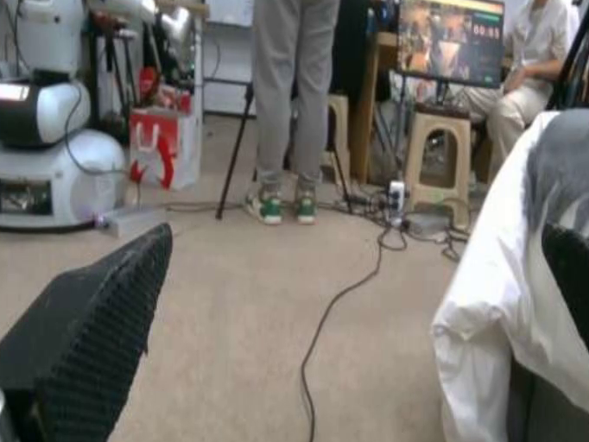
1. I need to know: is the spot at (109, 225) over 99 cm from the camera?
yes
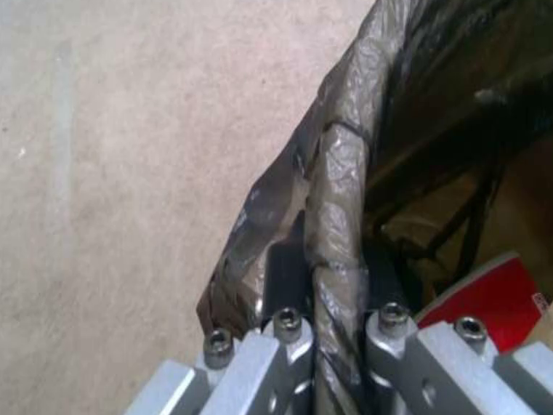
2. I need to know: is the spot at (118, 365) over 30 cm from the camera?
yes
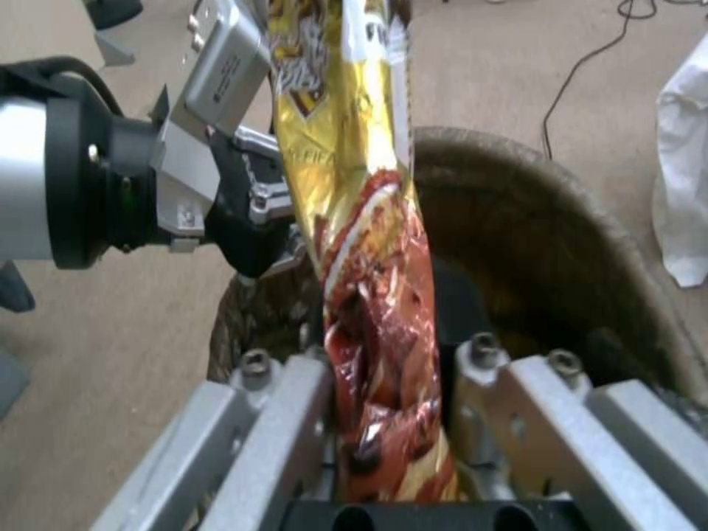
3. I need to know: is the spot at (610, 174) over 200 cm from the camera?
no
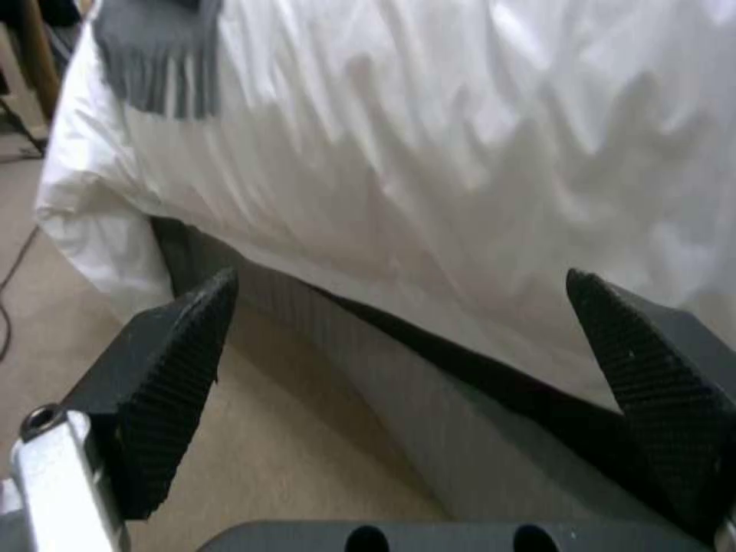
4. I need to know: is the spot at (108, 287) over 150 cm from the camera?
no
